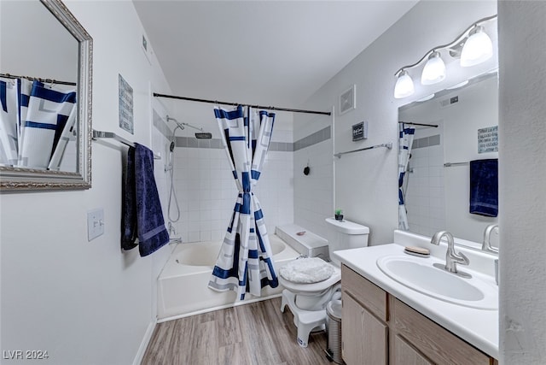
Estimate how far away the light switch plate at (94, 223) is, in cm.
90.3
